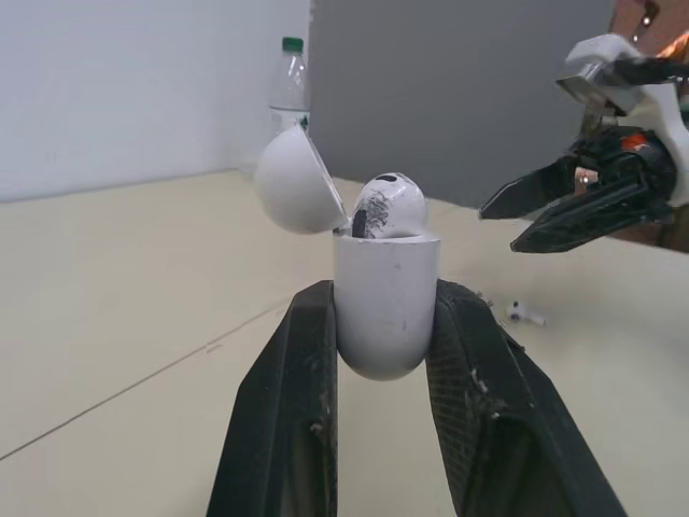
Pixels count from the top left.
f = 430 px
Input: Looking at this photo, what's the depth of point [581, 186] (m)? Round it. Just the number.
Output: 0.28
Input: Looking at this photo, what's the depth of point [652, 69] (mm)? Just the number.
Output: 215
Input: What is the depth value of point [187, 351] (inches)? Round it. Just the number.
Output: 11
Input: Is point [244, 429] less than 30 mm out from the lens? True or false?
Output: False
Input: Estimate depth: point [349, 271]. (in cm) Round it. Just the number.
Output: 8
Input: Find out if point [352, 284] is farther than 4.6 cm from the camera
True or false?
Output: True
